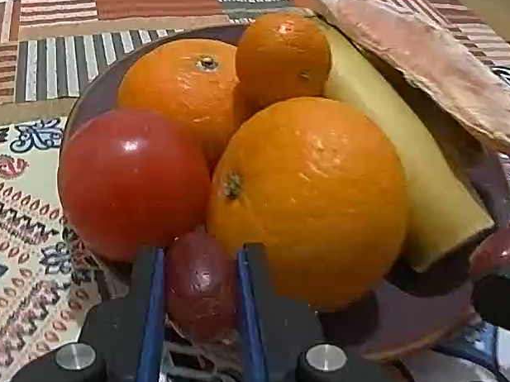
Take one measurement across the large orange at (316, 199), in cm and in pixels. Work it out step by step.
True size ≈ 6.1 cm
Endpoints: (235, 134), (393, 261)
Apparent size = sqrt((393 - 235)^2 + (261 - 134)^2) = 203 px
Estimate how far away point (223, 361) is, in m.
0.161
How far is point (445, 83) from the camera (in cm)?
17.5
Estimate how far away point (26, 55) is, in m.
0.608
